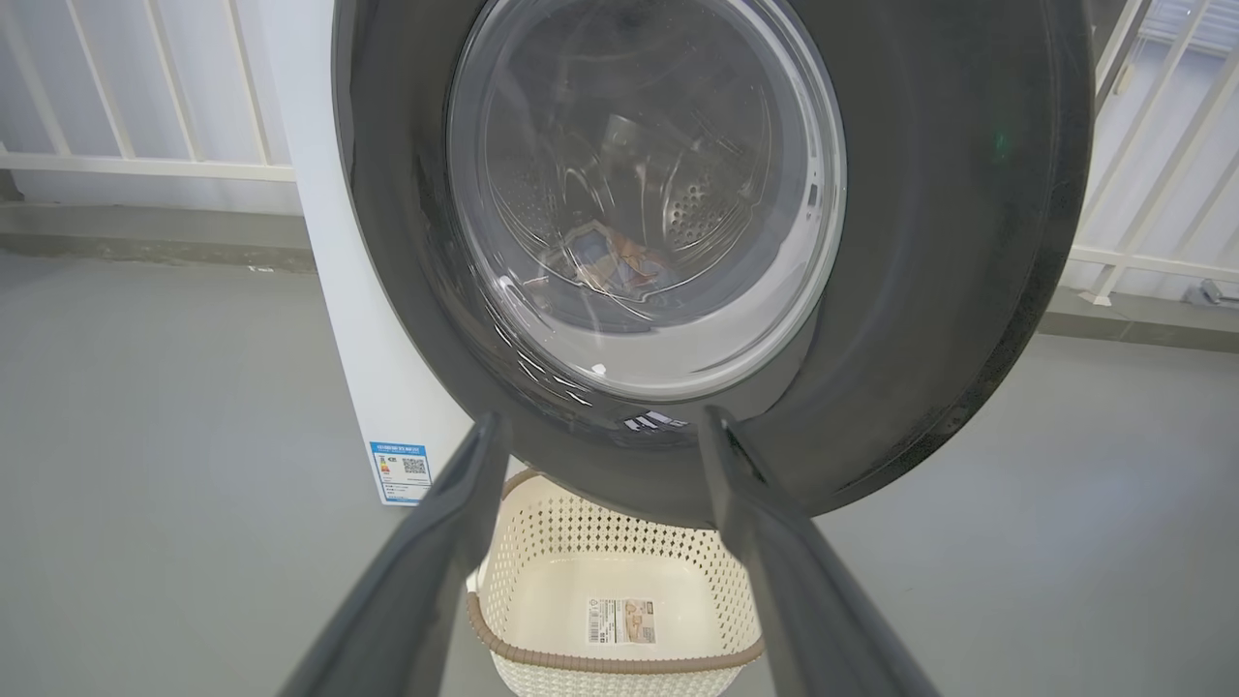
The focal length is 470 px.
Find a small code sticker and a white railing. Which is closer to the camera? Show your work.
Small code sticker: at (621, 618), depth ≈ 51.5 cm
White railing: at (148, 167), depth ≈ 107.0 cm
Compare the depths: 51.5 < 107.0
Closer to the camera: small code sticker
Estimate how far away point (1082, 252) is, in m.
1.288
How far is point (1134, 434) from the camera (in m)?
0.898
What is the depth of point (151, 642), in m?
0.447
